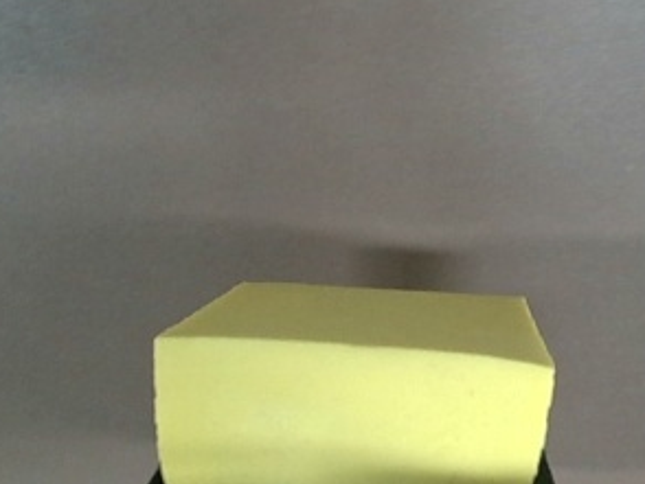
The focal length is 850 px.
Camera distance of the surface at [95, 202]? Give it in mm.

I'd say 235 mm.

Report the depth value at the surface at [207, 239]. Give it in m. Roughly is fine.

About 0.23 m from the camera.

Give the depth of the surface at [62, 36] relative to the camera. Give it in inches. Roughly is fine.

It's 9 in away.

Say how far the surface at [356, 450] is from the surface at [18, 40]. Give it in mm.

Straight line: 150 mm.

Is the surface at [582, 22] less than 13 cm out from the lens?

no

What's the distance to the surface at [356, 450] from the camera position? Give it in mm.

That's 135 mm.

